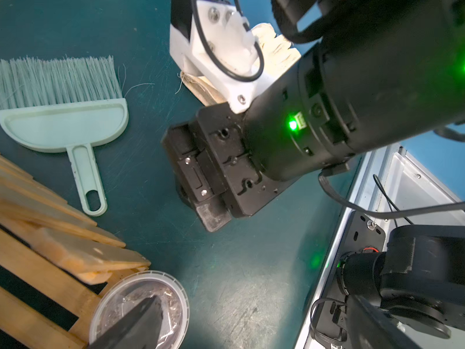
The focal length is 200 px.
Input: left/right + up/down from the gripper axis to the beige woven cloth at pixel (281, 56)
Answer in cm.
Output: Right: 5cm; up: 13cm
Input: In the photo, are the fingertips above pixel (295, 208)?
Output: No
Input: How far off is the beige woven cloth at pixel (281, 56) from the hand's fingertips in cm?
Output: Roughly 38cm
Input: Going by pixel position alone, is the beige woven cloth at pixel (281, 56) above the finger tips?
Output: Yes
